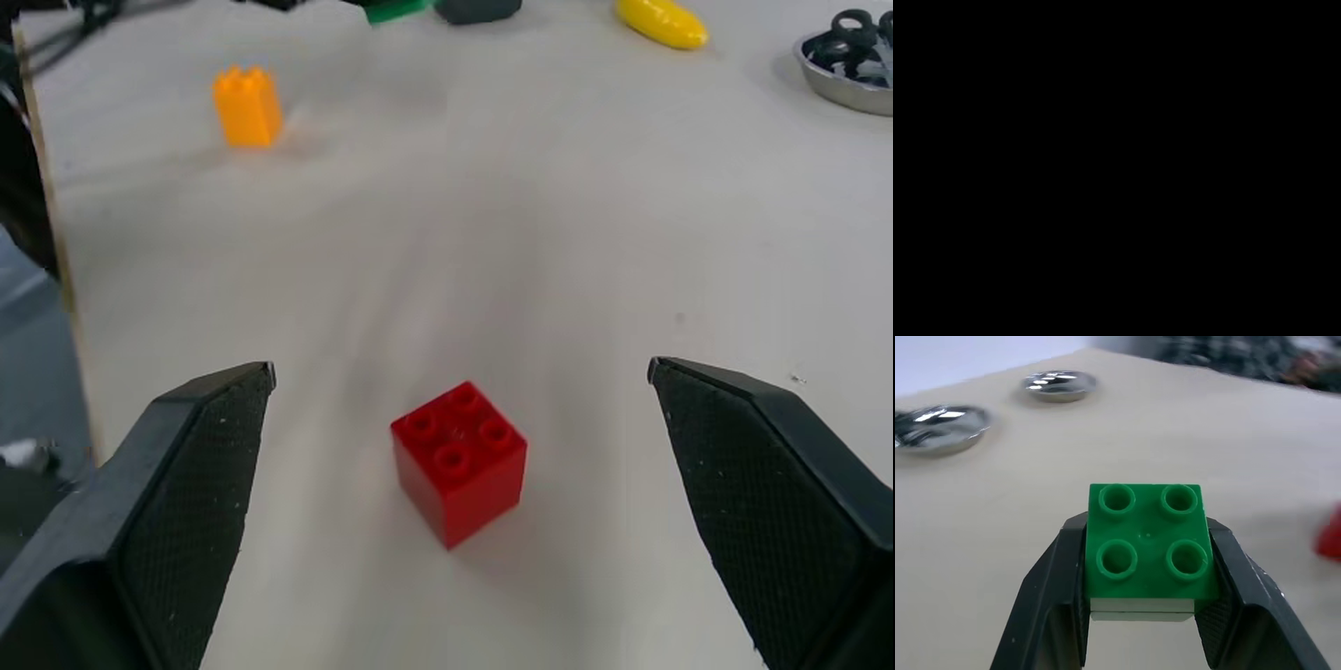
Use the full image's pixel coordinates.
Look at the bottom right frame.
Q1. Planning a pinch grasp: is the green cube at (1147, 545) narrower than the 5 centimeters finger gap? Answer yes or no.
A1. Yes

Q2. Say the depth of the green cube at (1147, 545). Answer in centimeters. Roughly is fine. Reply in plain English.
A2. From the viewpoint of this photo, the green cube at (1147, 545) is 7 centimeters away.

